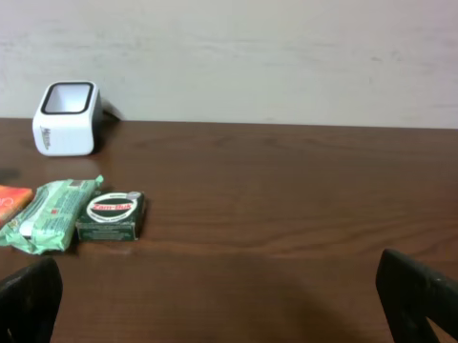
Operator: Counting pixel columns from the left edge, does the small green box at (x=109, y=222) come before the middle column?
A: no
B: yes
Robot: B
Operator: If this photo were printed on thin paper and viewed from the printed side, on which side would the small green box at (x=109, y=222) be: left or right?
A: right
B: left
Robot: B
